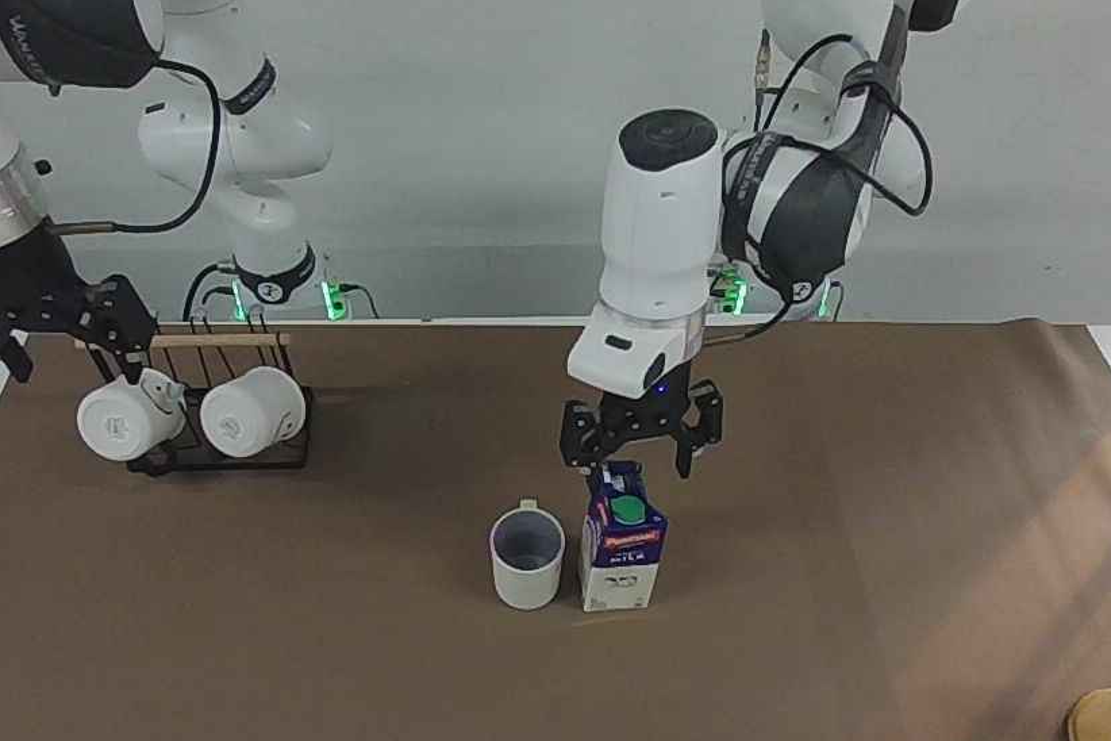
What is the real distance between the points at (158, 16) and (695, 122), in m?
0.363
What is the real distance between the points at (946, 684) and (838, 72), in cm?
64.4
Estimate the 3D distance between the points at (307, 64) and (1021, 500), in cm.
140.2
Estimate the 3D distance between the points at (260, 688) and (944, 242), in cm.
179.4
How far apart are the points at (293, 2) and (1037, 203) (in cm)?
160.6
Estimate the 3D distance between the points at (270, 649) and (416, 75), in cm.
114.1
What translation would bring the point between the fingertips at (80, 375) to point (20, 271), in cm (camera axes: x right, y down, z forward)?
3.3, -5.4, -13.3
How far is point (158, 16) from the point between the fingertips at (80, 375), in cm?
30.2
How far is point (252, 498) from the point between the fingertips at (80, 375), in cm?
36.8
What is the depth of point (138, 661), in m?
0.922
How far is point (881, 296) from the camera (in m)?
2.052
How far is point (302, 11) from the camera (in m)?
1.460
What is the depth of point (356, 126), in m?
1.634
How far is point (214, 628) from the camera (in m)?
0.948
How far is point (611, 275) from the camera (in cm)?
64.3
